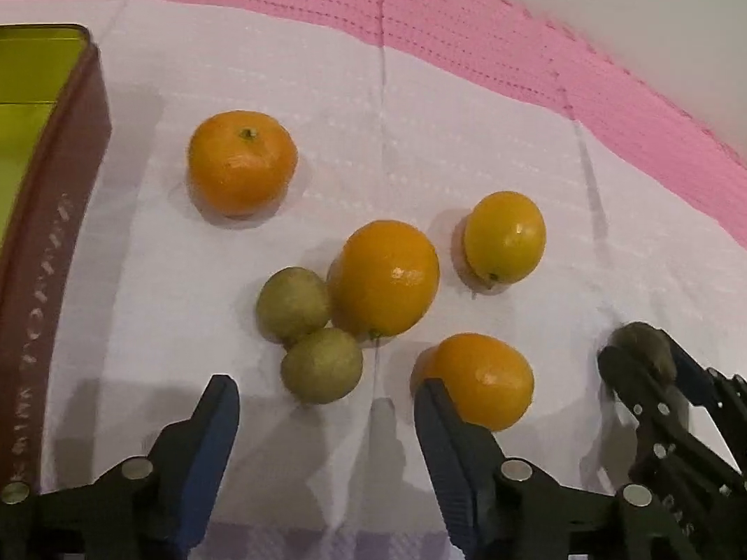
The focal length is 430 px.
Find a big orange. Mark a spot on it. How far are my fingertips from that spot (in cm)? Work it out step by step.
Where the fingertips would meet: pixel (323, 386), depth ≈ 13.1 cm
Big orange: pixel (384, 276), depth ≈ 13.4 cm
Forward = object depth - fingertip depth = 13.4 - 13.1 = 0.3 cm
Right of the fingertips ≈ 1.9 cm
Down from the fingertips ≈ -3.4 cm
Distance = √(forward² + right² + down²) = √(0.3² + 1.9² + (-3.4)²) = 3.9 cm
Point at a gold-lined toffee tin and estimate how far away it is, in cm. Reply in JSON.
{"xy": [43, 248], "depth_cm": 11.2}
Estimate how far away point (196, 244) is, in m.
0.15
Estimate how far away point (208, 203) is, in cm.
16.1
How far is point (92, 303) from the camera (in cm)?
13.6
